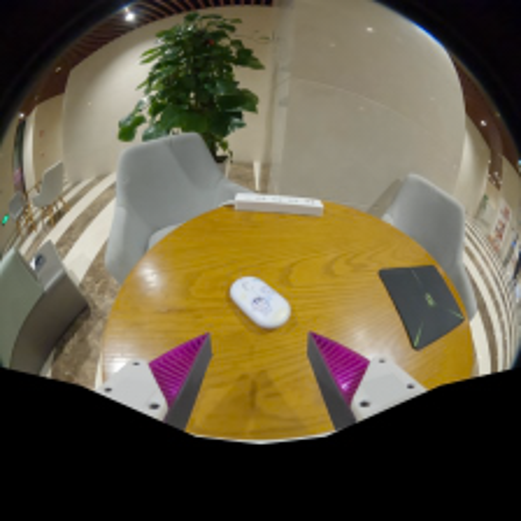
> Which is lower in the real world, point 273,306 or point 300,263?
It's point 300,263.
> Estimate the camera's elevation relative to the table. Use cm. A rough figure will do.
The camera is at 27 centimeters.
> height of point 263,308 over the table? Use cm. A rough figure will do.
Its height is 2 centimeters.
